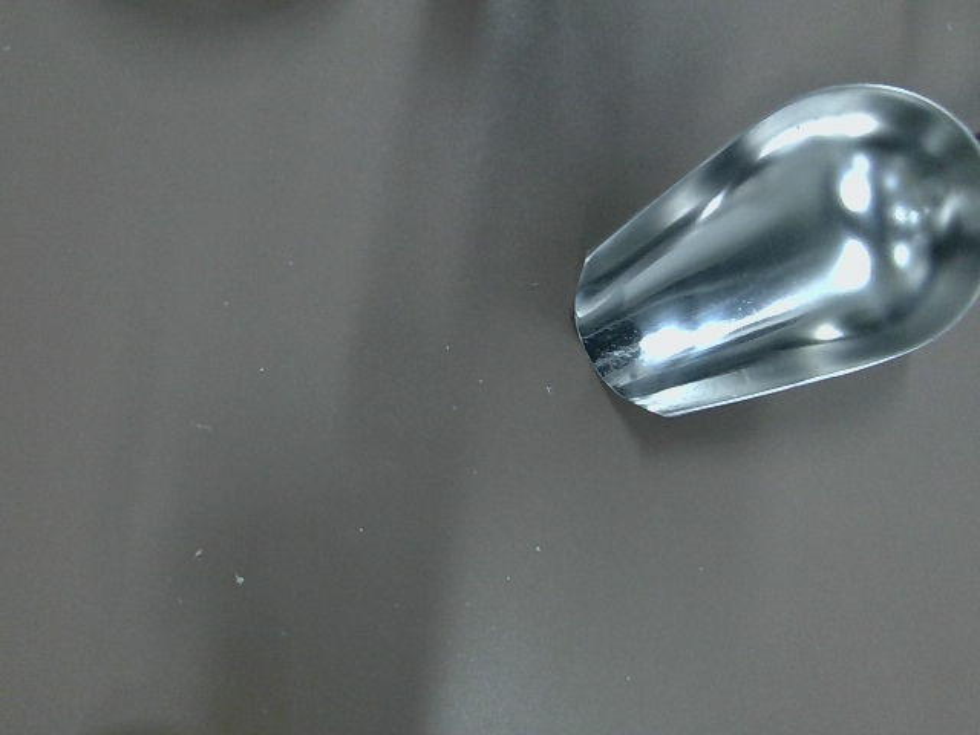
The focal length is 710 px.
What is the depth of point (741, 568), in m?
0.287
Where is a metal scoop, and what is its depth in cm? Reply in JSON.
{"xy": [780, 254], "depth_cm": 26.3}
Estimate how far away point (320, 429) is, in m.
0.288
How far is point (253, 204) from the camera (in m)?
0.291
